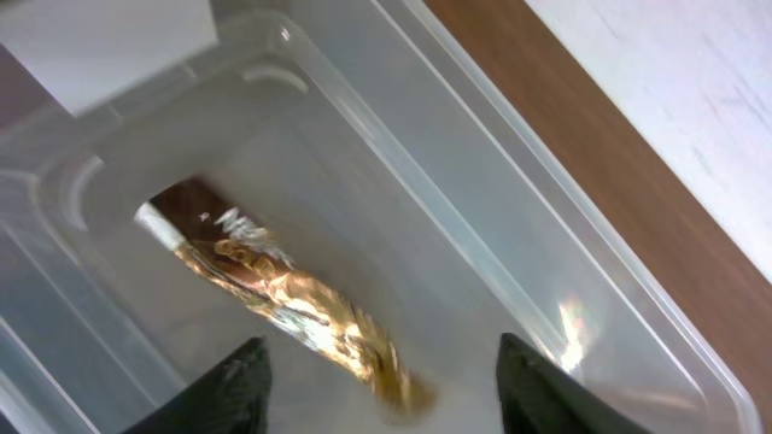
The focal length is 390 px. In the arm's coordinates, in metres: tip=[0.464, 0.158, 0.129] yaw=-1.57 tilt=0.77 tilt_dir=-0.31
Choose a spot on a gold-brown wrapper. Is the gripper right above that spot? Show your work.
Gold-brown wrapper: pixel (278, 289)
Where the gripper would land: (328, 342)
Offset right in the picture ~ -0.024 m
Offset up in the picture ~ 0.024 m
Picture right, in the arm's axes = (cos(yaw), sin(yaw)) = (cos(-1.57), sin(-1.57)) = (0.001, -1.000)
Picture up, in the arm's axes = (-sin(yaw), cos(yaw)) = (1.000, 0.001)
Move = offset right * picture right + offset up * picture up = -0.024 * (0.001, -1.000) + 0.024 * (1.000, 0.001) = (0.024, 0.024) m
Goal = tip + move = (0.464, 0.158) + (0.024, 0.024) = (0.488, 0.182) m
Distance to move = sqrt(0.024**2 + 0.024**2) = 0.034 m
Lined up (within 0.02 m)? 0.034 >= 0.02, so no
